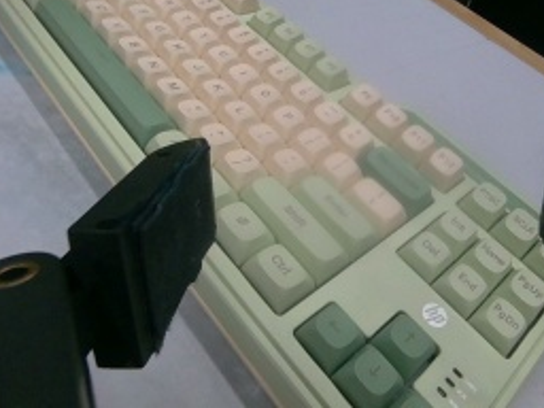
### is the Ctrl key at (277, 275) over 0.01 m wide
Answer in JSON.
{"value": true}

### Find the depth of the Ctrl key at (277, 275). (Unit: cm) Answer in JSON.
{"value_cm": 16}

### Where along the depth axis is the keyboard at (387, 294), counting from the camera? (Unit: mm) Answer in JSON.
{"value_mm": 177}

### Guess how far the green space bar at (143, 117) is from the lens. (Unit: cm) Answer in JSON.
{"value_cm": 20}

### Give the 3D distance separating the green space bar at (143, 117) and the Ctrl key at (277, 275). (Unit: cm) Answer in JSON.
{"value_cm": 9}

